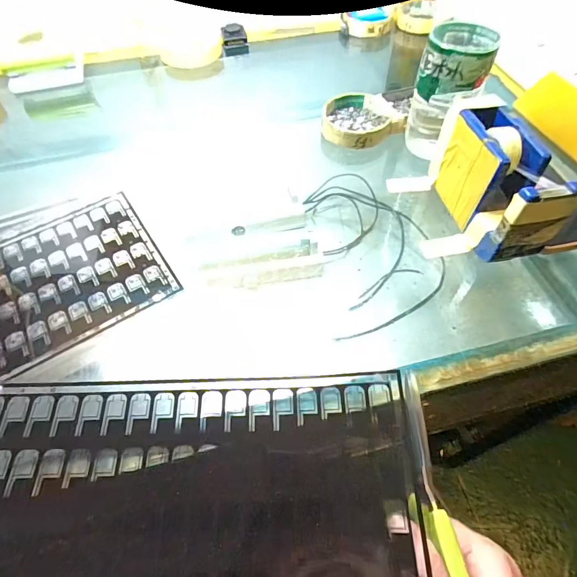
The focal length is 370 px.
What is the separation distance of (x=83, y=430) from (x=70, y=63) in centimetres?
54.0

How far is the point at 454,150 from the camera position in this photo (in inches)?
13.49

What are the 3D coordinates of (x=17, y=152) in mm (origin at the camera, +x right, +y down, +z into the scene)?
(-527, -264, 721)

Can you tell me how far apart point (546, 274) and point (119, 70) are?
750 mm

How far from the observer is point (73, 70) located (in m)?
0.544

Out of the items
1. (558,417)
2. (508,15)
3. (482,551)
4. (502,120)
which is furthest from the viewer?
(558,417)

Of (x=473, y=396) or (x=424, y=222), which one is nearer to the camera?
(x=424, y=222)

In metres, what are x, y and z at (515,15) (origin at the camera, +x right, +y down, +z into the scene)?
(0.307, -0.370, 0.503)

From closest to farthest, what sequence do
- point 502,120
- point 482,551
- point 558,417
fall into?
point 482,551 → point 502,120 → point 558,417

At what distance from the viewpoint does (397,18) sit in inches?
24.78

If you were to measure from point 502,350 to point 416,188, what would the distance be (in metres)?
0.190

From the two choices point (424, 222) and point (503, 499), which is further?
point (503, 499)

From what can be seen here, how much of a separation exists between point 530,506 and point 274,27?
45.94 inches

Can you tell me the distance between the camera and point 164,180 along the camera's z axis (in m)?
0.901

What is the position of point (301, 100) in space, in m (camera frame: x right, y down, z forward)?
(0.025, -0.368, 0.726)

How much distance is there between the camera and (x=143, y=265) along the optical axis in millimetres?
339

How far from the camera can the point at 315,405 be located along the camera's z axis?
0.260m

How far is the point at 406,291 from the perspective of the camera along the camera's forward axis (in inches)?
20.60

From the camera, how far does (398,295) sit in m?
0.523

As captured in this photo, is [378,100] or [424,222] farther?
[424,222]

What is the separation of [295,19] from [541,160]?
518 millimetres

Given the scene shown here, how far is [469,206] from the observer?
1.094 ft

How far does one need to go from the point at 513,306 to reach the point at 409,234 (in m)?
0.174
